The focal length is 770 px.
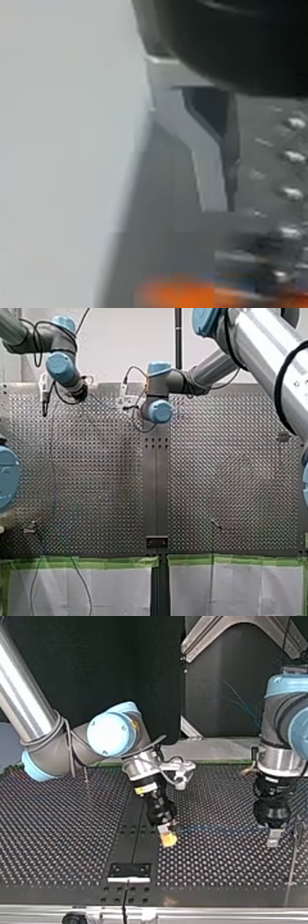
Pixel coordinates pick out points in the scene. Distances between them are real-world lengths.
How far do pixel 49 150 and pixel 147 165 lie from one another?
1.75 inches

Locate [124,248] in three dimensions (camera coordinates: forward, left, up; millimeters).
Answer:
(287, 10, -34)

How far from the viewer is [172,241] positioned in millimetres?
287

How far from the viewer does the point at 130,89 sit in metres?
0.356

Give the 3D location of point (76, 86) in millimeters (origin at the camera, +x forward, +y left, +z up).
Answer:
(362, 34, 30)

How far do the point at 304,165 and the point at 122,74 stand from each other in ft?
0.338

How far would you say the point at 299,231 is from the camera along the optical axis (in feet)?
0.930

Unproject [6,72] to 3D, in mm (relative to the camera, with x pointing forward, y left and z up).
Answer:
(373, 66, 37)

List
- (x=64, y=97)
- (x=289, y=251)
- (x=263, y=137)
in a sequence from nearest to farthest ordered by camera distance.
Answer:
(x=289, y=251), (x=263, y=137), (x=64, y=97)

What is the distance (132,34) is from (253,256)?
5.91 inches

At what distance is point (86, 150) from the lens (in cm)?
33.1

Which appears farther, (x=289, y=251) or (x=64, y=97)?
(x=64, y=97)

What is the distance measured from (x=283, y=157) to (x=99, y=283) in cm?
8.8

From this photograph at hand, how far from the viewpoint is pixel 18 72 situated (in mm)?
372

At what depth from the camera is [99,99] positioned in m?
0.354

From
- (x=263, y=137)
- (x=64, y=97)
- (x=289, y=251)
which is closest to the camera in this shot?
(x=289, y=251)

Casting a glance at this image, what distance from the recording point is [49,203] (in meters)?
0.312

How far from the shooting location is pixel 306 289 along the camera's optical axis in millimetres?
266

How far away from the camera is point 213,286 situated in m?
0.272

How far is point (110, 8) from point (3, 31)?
0.168ft

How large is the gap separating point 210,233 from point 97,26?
0.146 meters

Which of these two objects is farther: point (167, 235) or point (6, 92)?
point (6, 92)
